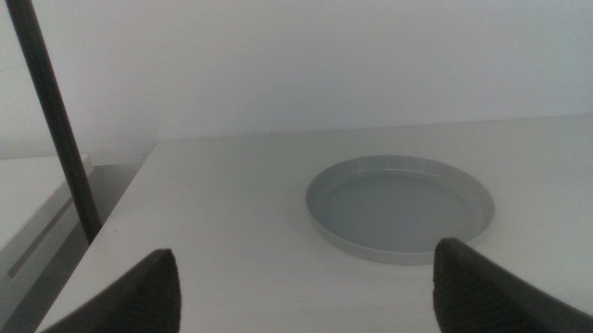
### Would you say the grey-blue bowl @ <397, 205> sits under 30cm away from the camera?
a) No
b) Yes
a

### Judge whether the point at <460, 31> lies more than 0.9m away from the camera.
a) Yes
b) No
b

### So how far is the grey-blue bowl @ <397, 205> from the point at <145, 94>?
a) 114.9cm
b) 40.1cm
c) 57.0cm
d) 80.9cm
b

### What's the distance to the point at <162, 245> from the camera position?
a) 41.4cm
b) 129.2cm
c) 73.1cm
a

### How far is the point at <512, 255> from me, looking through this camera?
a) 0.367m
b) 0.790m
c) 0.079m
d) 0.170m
a

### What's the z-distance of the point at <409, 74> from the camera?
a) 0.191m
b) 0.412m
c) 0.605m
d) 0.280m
c

